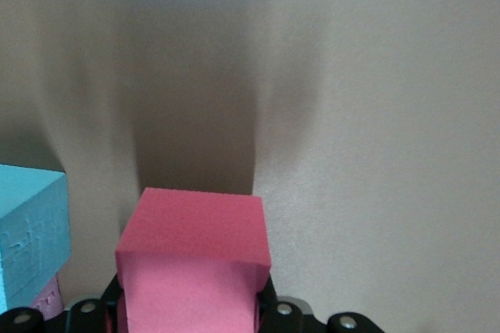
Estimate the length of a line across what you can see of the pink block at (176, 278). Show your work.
Real size ≈ 5.5 cm
Edge pixels: (120, 278), (267, 278)
Size in the image = 267 - 120 = 147 px
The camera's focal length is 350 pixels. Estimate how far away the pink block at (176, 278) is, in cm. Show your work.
Distance from the camera = focal length × real size / size in the image = 350 × 5.5 / 147 = 13.1 cm
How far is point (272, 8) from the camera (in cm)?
16.8
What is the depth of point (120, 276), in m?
0.129
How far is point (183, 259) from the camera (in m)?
0.125
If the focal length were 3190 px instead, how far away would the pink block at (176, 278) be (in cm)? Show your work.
Distance from the camera = focal length × real size / size in the image = 3190 × 5.5 / 147 = 119.4 cm
